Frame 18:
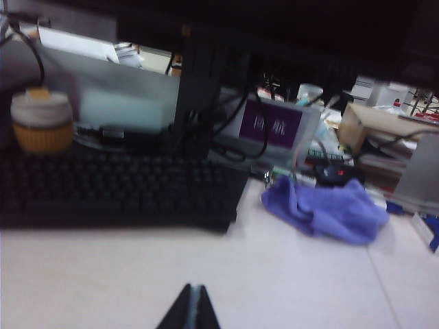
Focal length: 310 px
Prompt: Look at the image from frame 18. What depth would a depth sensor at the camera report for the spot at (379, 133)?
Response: About 67.2 centimeters.

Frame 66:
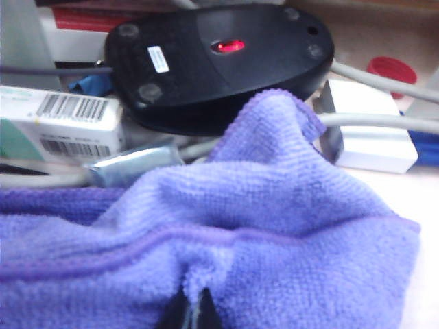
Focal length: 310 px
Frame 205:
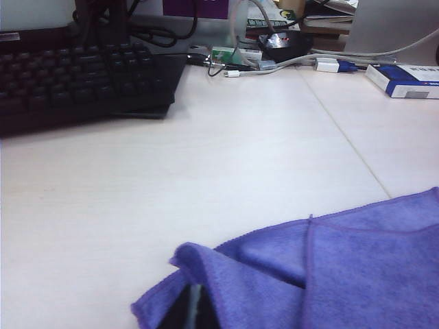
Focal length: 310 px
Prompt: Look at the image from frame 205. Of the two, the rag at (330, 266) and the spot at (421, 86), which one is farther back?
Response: Looks like the spot at (421, 86).

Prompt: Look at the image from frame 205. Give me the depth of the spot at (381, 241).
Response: 25.1 centimeters from the camera.

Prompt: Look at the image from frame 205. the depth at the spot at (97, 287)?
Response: Roughly 22.0 centimeters from the viewpoint.

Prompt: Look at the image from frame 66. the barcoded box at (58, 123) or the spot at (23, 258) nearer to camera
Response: The closer one is the spot at (23, 258).

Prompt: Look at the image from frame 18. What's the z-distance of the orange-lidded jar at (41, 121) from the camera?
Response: Maybe 46.6 centimeters.

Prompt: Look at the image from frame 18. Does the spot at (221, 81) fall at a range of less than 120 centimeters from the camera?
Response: Yep

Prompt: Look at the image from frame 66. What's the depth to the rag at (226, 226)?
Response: Maybe 10.7 centimeters.

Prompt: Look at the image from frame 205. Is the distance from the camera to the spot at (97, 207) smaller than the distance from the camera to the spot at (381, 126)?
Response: Yep

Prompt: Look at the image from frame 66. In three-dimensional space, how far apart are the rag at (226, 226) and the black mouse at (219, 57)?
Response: Somewhere around 7.5 centimeters.

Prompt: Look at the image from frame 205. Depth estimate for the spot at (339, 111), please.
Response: Its depth is about 45.8 centimeters.

